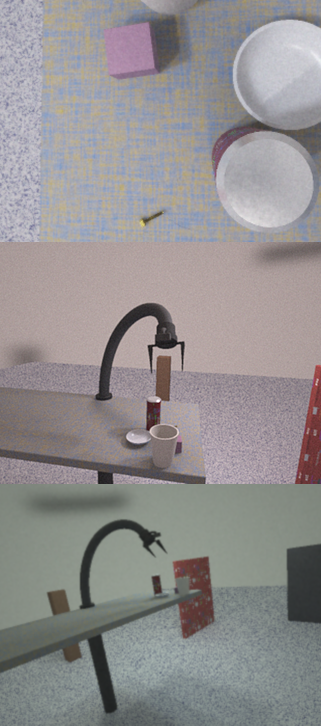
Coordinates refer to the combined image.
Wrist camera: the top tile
Input: Find the distance between the spot at pixel [67, 232] and the camera. [cm] A rough figure will do.
Output: 36
Input: Which would the camera see as farther away: the bolt at [150, 218] or the can at [264, 179]?
Output: bolt
Input: For this image, determine the depth of the cube at [131, 51]. [cm] A rough figure will do.
Output: 31
Input: Nearer to camera: the bowl at [290, 75], or the spot at pixel [270, 149]?
Output: spot at pixel [270, 149]
Input: please estimate depth for the spot at pixel [168, 86]
[cm] A rough figure will do.
Output: 35
Input: Under 50 centimetres from the camera, the spot at pixel [248, 177]?
Output: yes
